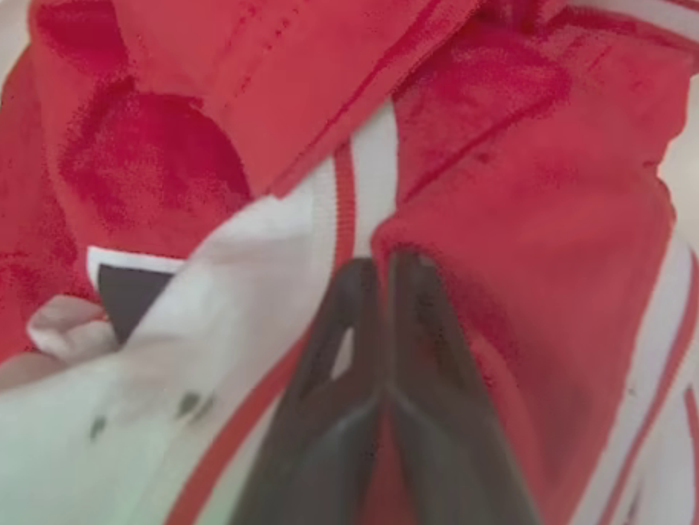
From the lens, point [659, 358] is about 13.9 centimetres away.
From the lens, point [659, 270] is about 13.6 centimetres away.
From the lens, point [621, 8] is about 13.1 centimetres away.
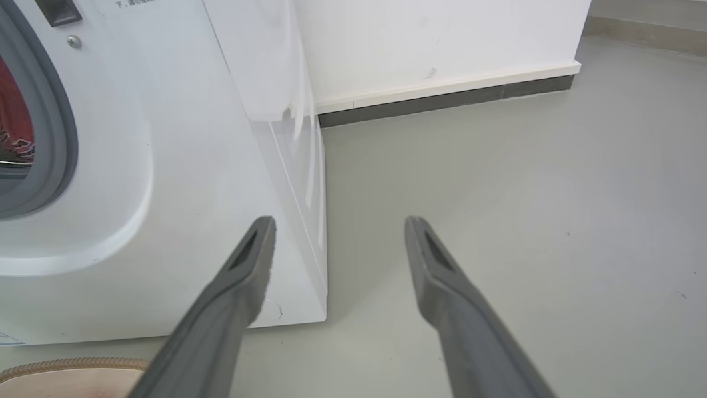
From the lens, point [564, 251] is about 57.4 centimetres away.
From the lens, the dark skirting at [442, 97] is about 90.5 centimetres away.
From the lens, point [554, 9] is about 77.2 centimetres away.
